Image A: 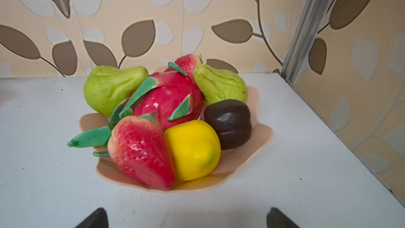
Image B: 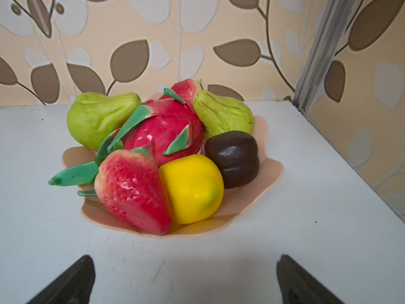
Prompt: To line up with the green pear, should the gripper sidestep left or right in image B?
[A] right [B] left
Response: B

